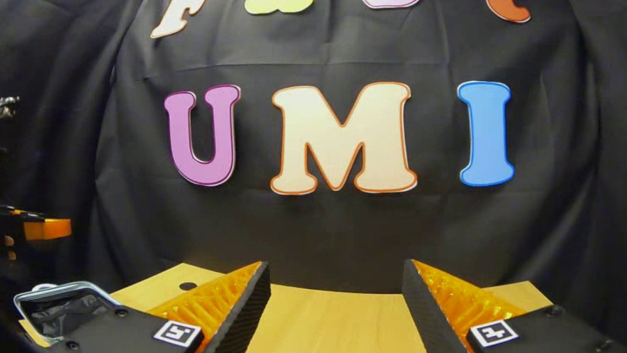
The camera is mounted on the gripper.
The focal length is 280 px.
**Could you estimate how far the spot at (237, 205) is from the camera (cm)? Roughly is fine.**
The camera is 74 centimeters from the spot at (237, 205).

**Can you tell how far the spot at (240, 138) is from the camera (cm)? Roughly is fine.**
I'd say 71 centimeters.

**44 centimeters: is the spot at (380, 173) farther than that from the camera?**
yes

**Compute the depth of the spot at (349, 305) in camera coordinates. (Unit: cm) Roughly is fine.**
62 centimeters from the camera.

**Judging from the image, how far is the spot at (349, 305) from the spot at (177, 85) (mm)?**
roughly 886 millimeters

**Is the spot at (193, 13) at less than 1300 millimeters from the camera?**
yes

